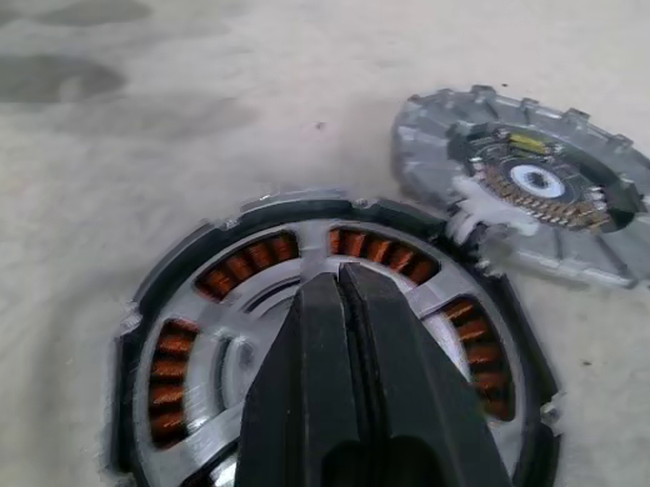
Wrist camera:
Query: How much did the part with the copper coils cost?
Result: Can't tell from the photo.
Query: Determine whether the silver spoked rotor at (311, 246) is positioned at a distance of less than 200 millimeters from the camera. Write 1 for yes and 0 for no.
Result: 1
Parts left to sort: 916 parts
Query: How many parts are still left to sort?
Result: 916 parts
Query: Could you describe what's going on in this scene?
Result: A dark gripper reaches over a round, motor-like part with copper-coloured coils showing through openings in its silver face. Another grey disc-shaped part with a white ring at its centre lies to the upper right. Both rest on a pale, slightly stained surface.
Query: distance camera the motor housing at (155, 442)
Result: 98 millimeters.
Query: does the spot at pixel (85, 442) exceed 200 millimeters in distance from the camera
Write 1 for yes and 0 for no.
Result: 0
Query: From where this photo was taken, how far away is the grey disc at (551, 185)?
Result: 159 millimeters.
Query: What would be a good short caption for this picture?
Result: Gripper above disassembled motor-like parts
